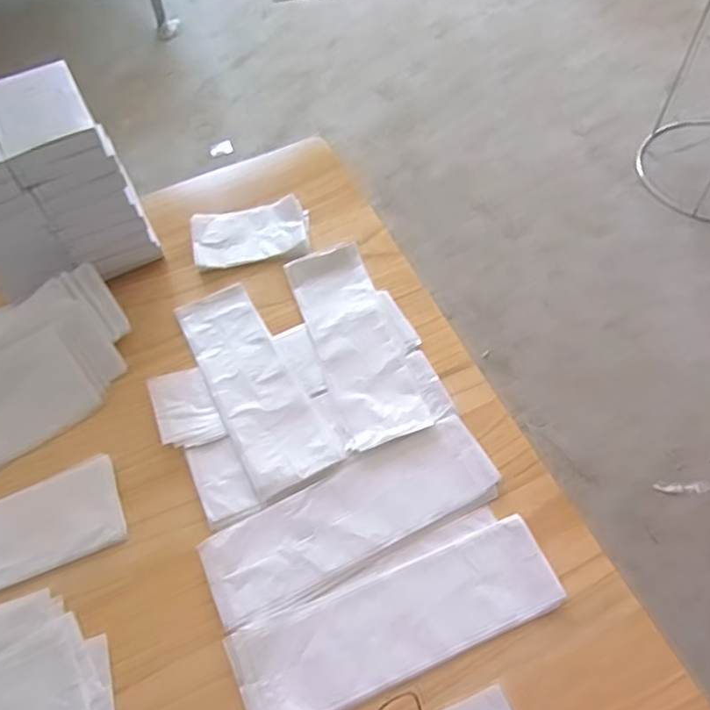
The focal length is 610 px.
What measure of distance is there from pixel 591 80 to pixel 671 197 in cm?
41.8

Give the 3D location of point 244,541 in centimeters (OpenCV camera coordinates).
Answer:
(-9.4, 16.0, 51.9)

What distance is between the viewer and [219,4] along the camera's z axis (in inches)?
67.34

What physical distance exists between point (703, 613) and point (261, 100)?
143.7cm

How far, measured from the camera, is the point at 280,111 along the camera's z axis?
1.540 m

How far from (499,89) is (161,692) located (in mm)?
1419

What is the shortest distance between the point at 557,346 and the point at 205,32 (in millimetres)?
1254

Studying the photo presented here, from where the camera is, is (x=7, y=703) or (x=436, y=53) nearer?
(x=7, y=703)

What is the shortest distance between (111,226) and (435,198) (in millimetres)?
860

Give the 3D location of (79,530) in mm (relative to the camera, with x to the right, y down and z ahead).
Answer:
(-241, 154, 534)

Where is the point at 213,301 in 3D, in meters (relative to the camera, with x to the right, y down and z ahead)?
(-0.152, -0.057, 0.661)

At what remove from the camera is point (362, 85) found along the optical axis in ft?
5.133

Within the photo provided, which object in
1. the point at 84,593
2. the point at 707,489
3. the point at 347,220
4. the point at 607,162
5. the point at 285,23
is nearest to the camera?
the point at 84,593

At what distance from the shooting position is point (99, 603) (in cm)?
50.1

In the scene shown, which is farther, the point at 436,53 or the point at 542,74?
the point at 436,53

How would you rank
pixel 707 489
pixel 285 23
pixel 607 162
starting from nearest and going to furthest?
pixel 707 489 < pixel 607 162 < pixel 285 23

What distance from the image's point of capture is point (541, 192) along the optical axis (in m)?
1.360

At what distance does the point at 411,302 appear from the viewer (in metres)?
0.650

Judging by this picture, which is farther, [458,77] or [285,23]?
[285,23]

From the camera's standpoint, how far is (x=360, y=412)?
0.579 metres

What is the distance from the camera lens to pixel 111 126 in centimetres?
153.0

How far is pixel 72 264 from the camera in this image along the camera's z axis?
63.3 cm

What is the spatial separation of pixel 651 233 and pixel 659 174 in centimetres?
16.7
